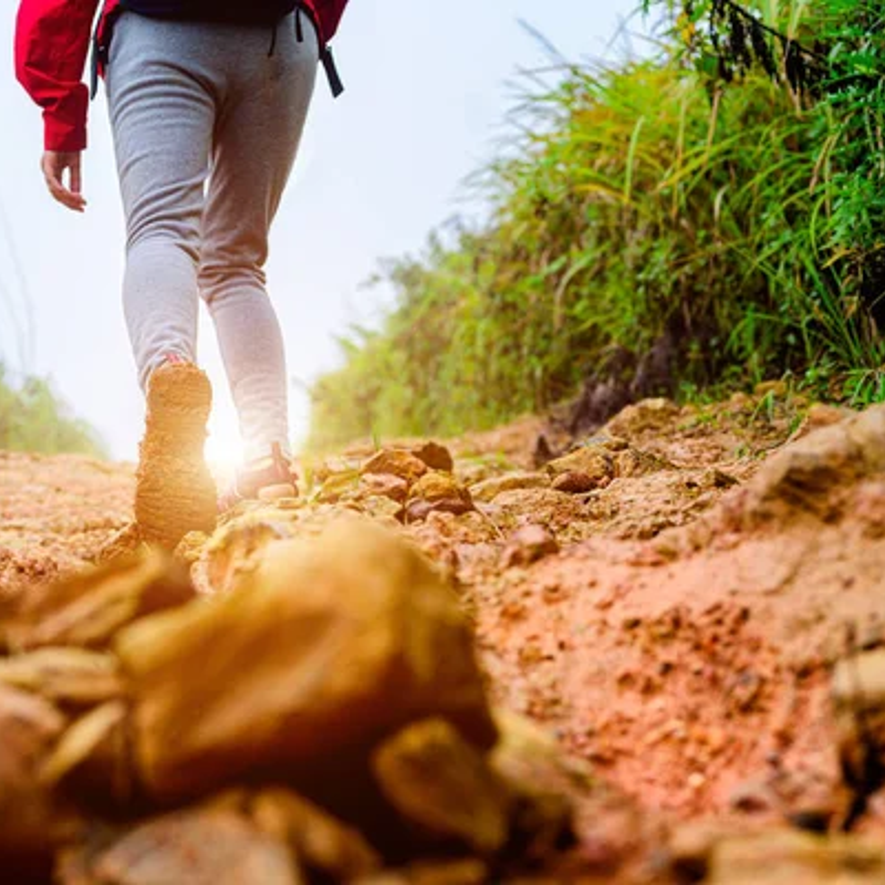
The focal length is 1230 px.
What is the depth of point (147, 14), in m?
1.82
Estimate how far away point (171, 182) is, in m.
1.84
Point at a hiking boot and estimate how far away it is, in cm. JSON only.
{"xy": [175, 456], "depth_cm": 168.3}
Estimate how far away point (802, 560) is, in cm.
118.8
